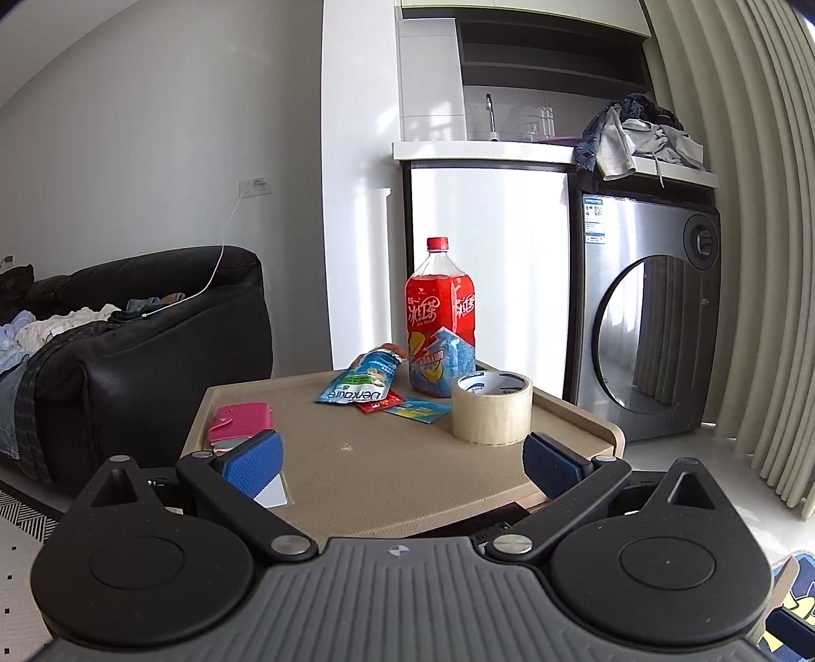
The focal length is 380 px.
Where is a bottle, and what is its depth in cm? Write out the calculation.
Location: (440, 326)
Edges: (406, 317), (475, 317)
Span in pixels = 475 - 406 = 69 px
Physical span ≈ 9.2 cm
Depth = focal length × physical span / span in pixels = 380 × 9.2 / 69 = 50.7 cm
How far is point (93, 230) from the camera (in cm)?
160.5
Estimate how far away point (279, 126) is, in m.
1.482
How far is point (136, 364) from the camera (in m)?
0.713
